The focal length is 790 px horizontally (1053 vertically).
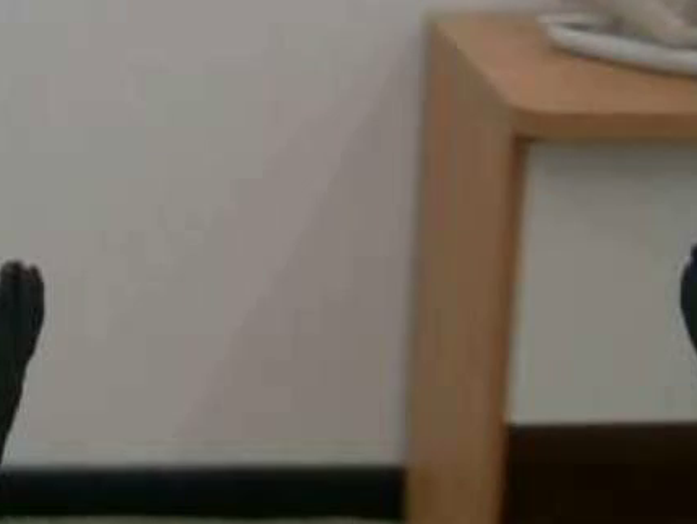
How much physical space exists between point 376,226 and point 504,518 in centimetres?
26.6

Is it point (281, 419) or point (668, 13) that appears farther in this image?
point (281, 419)

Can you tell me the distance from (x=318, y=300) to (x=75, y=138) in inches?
11.19

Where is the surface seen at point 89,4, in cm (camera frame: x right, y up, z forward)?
(-25.1, 18.7, 75.4)

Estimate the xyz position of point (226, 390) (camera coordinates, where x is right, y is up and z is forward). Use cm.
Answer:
(-13.9, -10.9, 88.3)

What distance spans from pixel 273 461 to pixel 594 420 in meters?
0.46

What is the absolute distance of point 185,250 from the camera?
0.83 metres

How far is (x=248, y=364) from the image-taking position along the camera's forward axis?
2.875ft

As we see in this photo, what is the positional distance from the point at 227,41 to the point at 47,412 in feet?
1.25

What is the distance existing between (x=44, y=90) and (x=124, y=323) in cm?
20.4

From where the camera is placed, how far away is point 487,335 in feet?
1.77

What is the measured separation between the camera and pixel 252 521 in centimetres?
91.6

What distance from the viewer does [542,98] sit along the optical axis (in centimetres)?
48.9

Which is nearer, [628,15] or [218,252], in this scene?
[628,15]

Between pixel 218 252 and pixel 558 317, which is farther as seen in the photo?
pixel 218 252

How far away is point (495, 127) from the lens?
0.52m

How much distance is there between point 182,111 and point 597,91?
43.4 cm

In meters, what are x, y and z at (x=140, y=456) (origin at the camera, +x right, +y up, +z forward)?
(-0.243, -0.170, 0.898)

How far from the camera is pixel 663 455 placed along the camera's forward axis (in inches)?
36.04

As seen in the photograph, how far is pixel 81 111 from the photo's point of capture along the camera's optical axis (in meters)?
0.78

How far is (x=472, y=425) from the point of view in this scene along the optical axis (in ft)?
1.90
